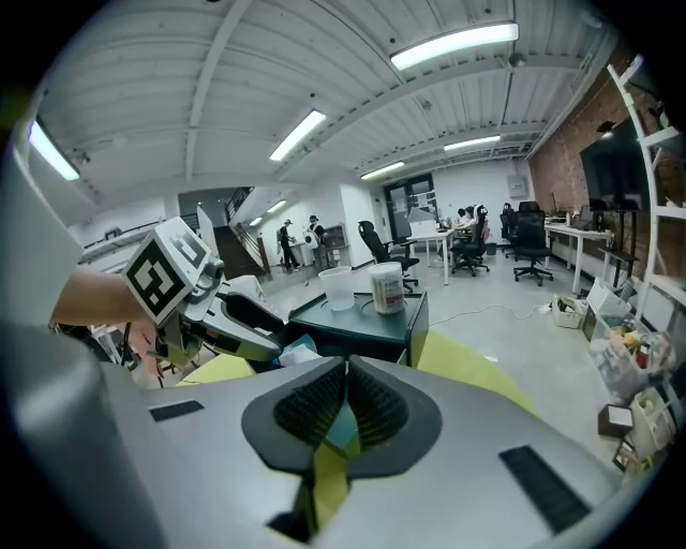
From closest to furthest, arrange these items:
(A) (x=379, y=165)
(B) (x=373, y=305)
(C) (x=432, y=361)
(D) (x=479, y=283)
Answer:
(C) (x=432, y=361), (B) (x=373, y=305), (D) (x=479, y=283), (A) (x=379, y=165)

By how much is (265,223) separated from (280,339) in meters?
6.12

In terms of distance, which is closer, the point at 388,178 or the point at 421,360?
the point at 421,360

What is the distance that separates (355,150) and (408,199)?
8.579 feet

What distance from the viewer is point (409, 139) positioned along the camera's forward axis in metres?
3.05

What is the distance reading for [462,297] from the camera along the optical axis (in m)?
1.90

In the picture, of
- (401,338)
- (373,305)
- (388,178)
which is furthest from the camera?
(388,178)

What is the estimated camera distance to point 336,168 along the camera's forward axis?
4026 mm

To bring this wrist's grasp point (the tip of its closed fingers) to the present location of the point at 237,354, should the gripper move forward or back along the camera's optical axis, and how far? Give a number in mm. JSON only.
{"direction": "forward", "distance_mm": 48}

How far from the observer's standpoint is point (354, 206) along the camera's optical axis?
4571 mm

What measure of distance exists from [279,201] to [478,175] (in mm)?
6424

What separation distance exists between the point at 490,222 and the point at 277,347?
6.14 meters

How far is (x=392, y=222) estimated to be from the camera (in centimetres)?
554.4

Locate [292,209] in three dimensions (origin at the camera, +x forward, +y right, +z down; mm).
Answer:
(5222, -1893, -2370)

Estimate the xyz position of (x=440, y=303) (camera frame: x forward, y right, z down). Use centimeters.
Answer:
(189.2, 118.0, 32.7)

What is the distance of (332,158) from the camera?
11.631 feet

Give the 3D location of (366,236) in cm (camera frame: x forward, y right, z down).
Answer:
(213.8, 25.7, -56.1)

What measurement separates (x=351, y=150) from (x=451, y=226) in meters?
2.96

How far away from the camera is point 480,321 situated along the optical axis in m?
1.36

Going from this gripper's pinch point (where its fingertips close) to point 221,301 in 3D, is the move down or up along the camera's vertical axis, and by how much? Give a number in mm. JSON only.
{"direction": "up", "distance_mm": 25}

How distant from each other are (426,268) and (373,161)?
335.3cm

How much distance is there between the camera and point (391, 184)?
17.202 ft

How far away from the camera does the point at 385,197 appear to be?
18.084ft

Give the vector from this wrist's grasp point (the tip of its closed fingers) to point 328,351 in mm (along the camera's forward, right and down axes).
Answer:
(173, -26, 79)

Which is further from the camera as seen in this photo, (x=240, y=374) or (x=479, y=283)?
(x=479, y=283)

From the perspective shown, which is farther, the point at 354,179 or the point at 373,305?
the point at 354,179

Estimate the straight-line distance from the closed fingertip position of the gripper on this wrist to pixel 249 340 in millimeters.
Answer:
113
